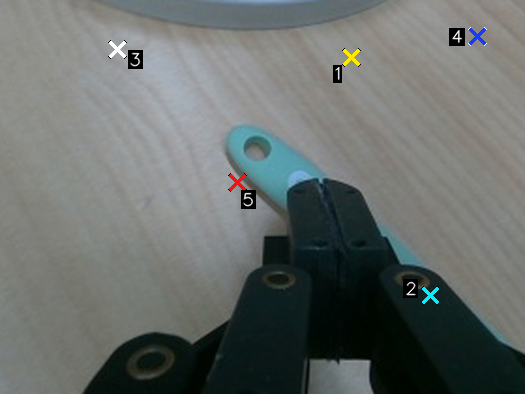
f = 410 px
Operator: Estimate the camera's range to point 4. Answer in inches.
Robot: 5.6 inches
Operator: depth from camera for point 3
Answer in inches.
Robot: 4.9 inches
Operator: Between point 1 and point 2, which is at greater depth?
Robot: point 1
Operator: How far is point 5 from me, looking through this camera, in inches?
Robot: 4.6 inches
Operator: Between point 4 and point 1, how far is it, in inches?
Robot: 2.0 inches
